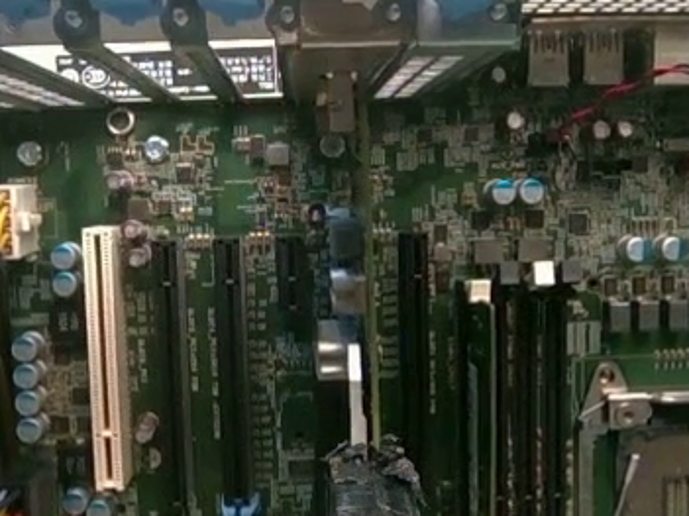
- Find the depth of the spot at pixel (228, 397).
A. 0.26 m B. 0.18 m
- A
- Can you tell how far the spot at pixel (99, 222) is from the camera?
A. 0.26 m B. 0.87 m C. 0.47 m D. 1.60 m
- A
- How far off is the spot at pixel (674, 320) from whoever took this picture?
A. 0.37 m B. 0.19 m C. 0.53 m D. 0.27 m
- D
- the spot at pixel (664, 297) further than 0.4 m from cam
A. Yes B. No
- B
